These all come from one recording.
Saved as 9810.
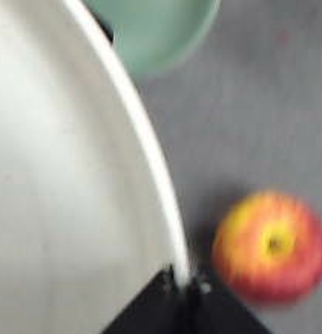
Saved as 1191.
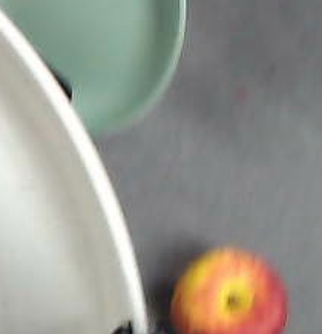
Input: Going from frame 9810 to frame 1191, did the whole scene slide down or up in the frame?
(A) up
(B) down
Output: B
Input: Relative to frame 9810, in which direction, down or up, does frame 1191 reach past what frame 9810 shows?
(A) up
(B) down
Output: A
